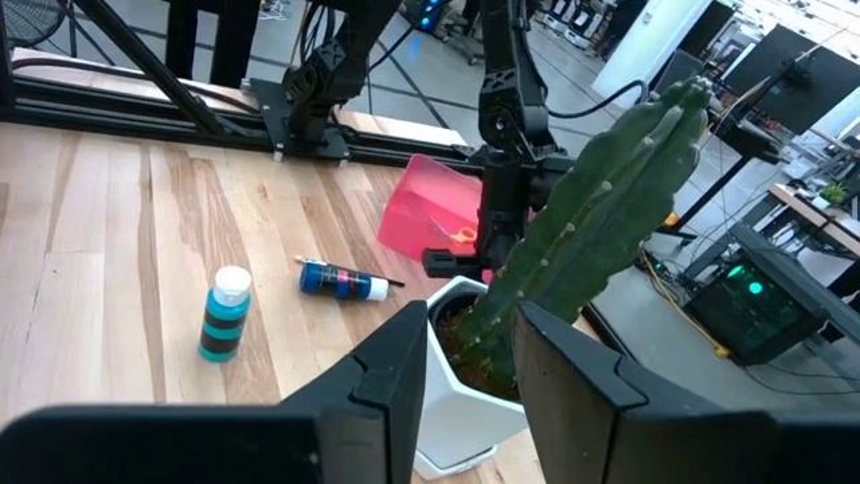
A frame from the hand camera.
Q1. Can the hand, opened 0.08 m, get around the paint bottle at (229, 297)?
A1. Yep

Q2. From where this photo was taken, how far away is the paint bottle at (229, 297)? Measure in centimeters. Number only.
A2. 35.4

